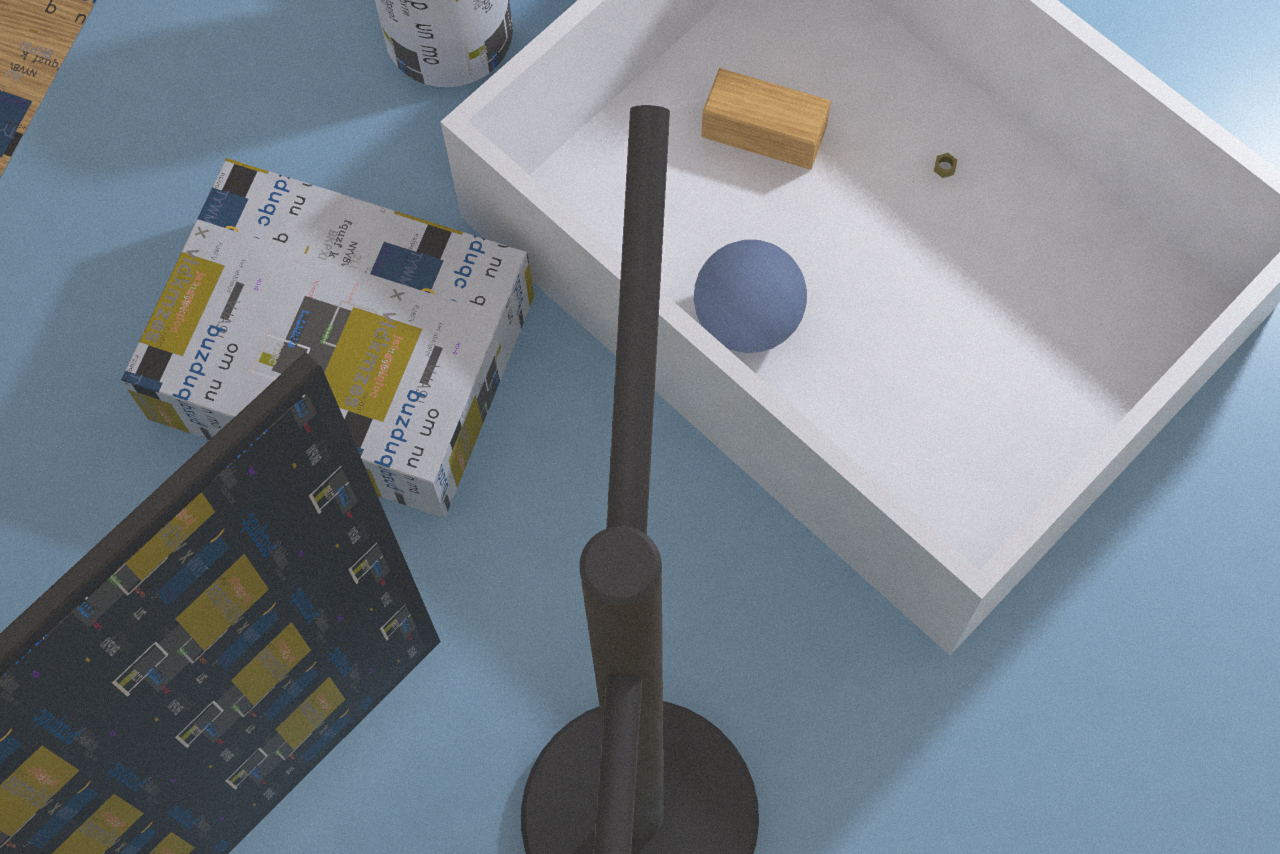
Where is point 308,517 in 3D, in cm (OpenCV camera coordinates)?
(-12.8, 3.5, 75.7)

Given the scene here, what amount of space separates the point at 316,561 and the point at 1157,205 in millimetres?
619

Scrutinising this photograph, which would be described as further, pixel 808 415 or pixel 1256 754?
pixel 808 415

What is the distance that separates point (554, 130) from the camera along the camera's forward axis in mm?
1207

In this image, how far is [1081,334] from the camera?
118.3cm

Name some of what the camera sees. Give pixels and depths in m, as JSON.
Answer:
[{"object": "ball", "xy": [750, 296], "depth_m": 1.125}, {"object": "nut", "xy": [945, 159], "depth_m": 1.222}]

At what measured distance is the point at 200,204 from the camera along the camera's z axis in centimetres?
122.4

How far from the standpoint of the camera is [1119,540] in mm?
1141

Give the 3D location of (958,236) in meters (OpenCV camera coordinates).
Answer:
(0.195, -0.117, 1.207)

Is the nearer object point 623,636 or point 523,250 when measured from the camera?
point 623,636

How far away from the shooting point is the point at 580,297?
1151 mm

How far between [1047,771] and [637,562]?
544mm

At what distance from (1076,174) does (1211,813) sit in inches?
15.61

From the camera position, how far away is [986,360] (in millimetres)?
1178

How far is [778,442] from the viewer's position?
107.0cm

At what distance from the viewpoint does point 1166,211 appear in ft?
3.884

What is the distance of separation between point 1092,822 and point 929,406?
0.257 m

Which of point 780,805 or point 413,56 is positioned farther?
point 413,56
